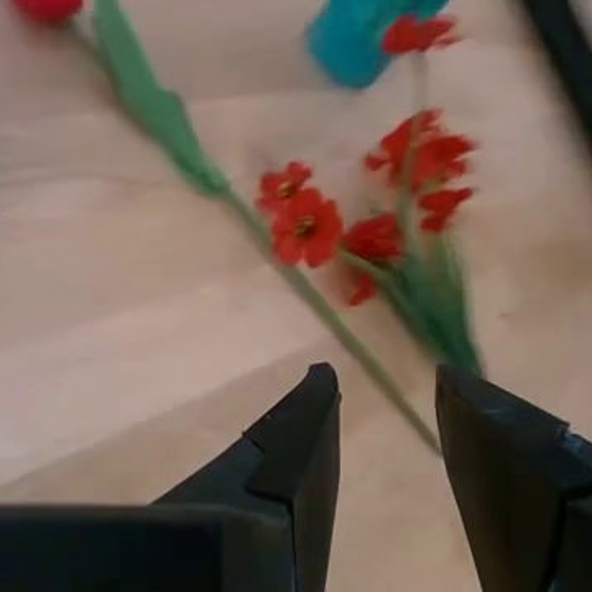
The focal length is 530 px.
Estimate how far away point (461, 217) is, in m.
0.360
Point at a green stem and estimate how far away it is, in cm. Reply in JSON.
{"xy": [295, 278], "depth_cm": 27.9}
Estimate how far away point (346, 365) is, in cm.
28.1
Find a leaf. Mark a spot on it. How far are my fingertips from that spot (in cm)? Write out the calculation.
Where the fingertips would meet: at (384, 395), depth: about 11.0 cm
Leaf: at (153, 104), depth: about 24.7 cm
Forward = object depth - fingertip depth = 24.7 - 11.0 = 13.7 cm
Right of the fingertips: about -9.5 cm
Down from the fingertips: about -11.1 cm
Total distance = sqrt(forward^2 + right^2 + down^2) = sqrt(13.7^2 + (-9.5)^2 + (-11.1)^2) = 20.0 cm
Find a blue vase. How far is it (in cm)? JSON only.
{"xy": [347, 30], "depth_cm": 30.2}
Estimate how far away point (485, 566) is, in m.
0.080
